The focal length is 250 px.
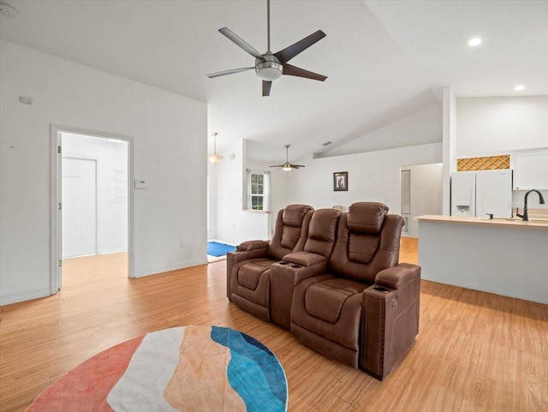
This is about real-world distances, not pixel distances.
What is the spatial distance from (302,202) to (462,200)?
5374 millimetres

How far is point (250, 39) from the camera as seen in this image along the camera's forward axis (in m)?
3.30

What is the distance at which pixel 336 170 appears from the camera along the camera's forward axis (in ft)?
28.7

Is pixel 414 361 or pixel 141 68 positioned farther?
pixel 141 68

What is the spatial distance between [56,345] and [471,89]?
294 inches

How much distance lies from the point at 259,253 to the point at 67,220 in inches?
171

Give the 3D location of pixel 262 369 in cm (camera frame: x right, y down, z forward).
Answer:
(-6, 85, 131)

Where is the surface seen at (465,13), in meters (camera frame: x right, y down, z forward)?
(2.19, -2.21, 2.90)

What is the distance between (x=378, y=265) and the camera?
2.26 m

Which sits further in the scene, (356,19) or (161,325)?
(356,19)

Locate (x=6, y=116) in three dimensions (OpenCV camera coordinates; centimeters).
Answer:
(-310, -103, 293)

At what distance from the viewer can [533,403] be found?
61.2 inches

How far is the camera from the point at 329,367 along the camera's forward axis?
6.17 feet

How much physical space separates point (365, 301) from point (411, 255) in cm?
437

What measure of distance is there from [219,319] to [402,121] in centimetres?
752

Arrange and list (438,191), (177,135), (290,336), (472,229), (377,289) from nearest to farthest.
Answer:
(377,289) → (290,336) → (472,229) → (177,135) → (438,191)

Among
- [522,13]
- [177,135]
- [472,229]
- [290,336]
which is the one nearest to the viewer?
[290,336]

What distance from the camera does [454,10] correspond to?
2896 mm

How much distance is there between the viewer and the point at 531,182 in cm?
477

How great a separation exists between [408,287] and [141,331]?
2423 millimetres

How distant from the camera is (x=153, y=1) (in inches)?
102

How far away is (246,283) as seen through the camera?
8.96 ft

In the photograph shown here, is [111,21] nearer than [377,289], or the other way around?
[377,289]
